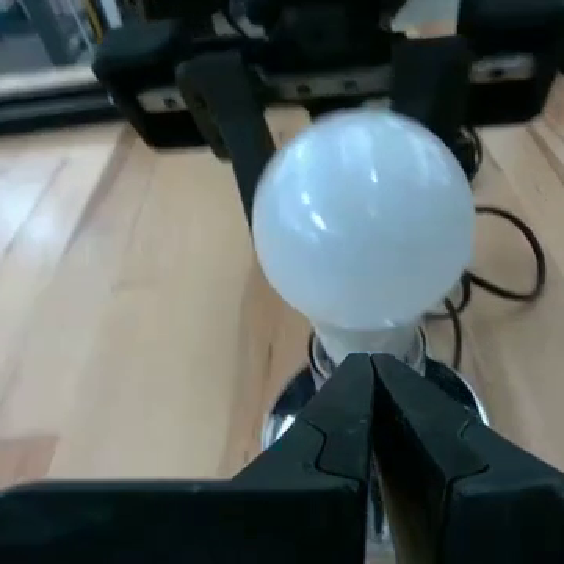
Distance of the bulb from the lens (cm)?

Approximately 11.6 cm

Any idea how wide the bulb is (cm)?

Approximately 5.5 cm

